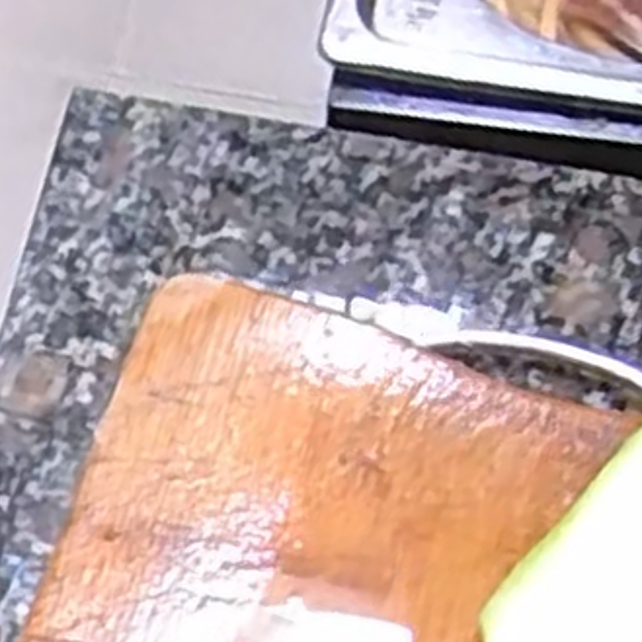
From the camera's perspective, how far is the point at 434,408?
460mm

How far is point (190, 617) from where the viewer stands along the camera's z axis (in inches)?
16.95

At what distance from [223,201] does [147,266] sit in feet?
0.13

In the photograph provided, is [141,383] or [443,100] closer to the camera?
[141,383]

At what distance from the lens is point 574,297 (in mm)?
502

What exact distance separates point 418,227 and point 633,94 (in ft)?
0.36

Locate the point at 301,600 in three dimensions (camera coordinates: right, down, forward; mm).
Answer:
(-7, 94, 434)

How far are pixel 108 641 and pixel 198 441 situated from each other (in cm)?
7.6

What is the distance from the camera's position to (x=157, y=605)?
0.43 meters

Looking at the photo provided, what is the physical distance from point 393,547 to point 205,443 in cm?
7.5

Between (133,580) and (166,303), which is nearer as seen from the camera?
(133,580)

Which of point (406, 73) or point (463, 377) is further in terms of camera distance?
point (406, 73)

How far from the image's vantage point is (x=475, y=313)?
497mm

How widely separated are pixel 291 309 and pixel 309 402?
0.04 meters

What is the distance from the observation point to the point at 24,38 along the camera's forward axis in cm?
142.2

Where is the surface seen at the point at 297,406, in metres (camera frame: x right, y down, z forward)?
(-0.008, 0.031, 0.463)

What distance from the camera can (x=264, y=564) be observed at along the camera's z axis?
0.44 metres

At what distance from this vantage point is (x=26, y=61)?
1.41m

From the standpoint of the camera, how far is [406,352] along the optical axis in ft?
1.55

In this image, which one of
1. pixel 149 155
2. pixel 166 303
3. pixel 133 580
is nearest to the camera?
pixel 133 580

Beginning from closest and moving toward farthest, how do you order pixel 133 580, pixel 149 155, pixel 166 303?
1. pixel 133 580
2. pixel 166 303
3. pixel 149 155

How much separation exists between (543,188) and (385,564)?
171 mm

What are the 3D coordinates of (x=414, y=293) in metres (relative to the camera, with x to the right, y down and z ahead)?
(0.036, -0.010, 0.507)
